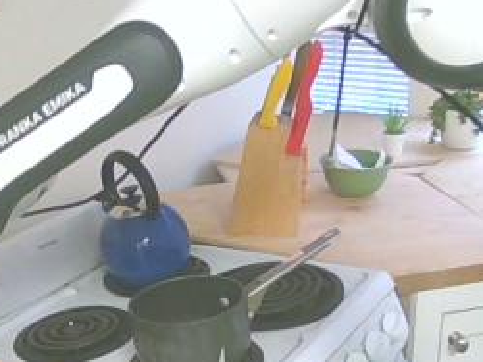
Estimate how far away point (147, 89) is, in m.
0.55
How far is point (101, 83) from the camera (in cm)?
55.0
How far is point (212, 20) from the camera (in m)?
0.56
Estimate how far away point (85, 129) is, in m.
0.56
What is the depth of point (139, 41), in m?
0.54
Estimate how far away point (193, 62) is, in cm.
56.2
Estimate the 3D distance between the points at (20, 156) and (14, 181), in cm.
2.0
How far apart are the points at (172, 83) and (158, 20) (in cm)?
4.5
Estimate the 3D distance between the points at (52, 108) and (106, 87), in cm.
4.2
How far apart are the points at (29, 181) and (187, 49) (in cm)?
15.1
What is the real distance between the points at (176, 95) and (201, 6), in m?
0.07
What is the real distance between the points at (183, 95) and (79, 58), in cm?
8.1
